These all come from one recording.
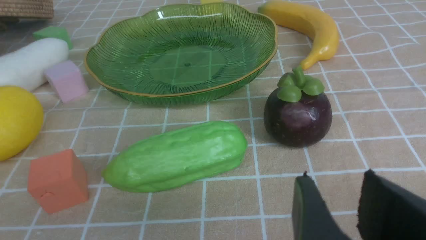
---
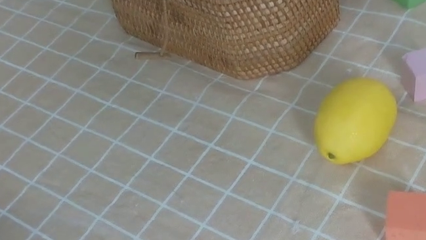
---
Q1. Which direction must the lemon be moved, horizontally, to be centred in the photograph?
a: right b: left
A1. b

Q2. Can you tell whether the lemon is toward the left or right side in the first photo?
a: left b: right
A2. a

